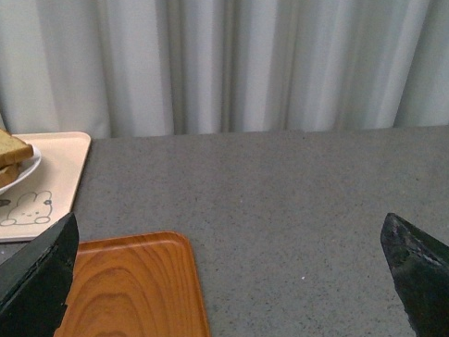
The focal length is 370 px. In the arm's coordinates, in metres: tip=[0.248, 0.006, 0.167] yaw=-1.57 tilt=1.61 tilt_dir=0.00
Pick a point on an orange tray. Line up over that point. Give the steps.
Orange tray: at (131, 293)
Spot straight below the gripper: below the picture
Offset right in the picture ≈ -0.083 m
Offset up in the picture ≈ 0.202 m
Picture right, in the arm's axes = (cos(yaw), sin(yaw)) = (cos(-1.57), sin(-1.57)) = (0.001, -1.000)
Picture up, in the arm's axes = (-sin(yaw), cos(yaw)) = (1.000, 0.001)
Move = offset right × picture right + offset up × picture up = -0.083 × (0.001, -1.000) + 0.202 × (1.000, 0.001) = (0.202, 0.083) m
New position = tip + move = (0.248, 0.006) + (0.202, 0.083) = (0.450, 0.089) m
Length of the move = √(0.202² + 0.083²) = 0.218 m
Lined up to begin with (within 0.02 m)? 0.218 ≥ 0.02, so no
